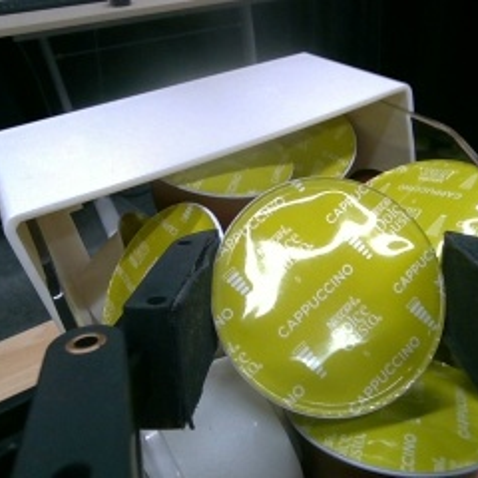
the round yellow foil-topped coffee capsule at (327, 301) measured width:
4.4 centimetres
